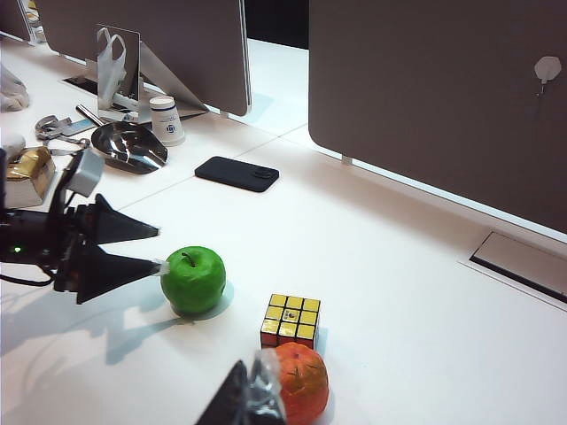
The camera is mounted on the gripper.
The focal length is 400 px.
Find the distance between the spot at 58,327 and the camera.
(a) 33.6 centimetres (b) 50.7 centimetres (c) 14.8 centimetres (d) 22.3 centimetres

b

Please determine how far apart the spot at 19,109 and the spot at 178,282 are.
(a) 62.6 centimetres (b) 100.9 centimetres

b

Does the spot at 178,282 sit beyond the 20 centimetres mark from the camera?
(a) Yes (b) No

a

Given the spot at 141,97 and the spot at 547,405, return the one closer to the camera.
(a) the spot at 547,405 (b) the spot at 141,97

a

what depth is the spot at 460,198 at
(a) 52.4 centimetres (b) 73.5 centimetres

b

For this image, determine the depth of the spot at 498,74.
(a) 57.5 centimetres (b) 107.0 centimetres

a

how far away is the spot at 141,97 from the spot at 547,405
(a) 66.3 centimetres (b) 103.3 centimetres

b

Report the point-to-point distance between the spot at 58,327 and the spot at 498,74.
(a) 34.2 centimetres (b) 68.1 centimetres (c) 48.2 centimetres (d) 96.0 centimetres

b

